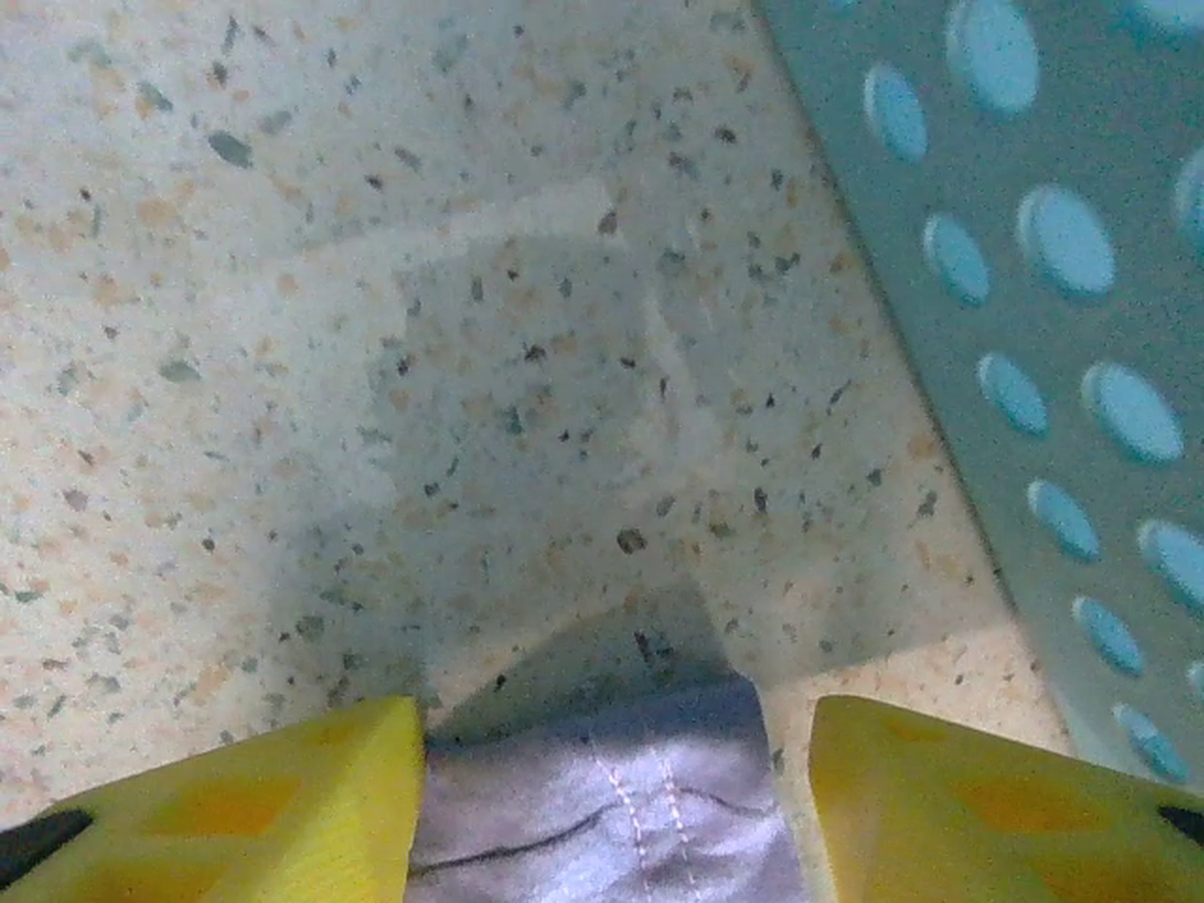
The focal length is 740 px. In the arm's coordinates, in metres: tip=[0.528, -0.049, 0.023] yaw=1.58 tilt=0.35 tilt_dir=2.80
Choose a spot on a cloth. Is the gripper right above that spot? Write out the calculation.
Cloth: at (633, 804)
Where the gripper would land: (615, 732)
Gap right in the picture ≈ 0.002 m
Gap up in the picture ≈ -0.009 m
Picture right, in the arm's axes = (cos(yaw), sin(yaw)) = (cos(1.58), sin(1.58)) = (-0.009, 1.000)
Picture up, in the arm's axes = (-sin(yaw), cos(yaw)) = (-1.000, -0.009)
Move = gap right × picture right + gap up × picture up = 0.002 × (-0.009, 1.000) + (-0.009) × (-1.000, -0.009) = (0.009, 0.002) m
New position = tip + move = (0.528, -0.049) + (0.009, 0.002) = (0.537, -0.047) m
Distance to move = √(0.009² + 0.002²) = 0.009 m
Lined up (within 0.02 m)? 0.009 < 0.02, so yes
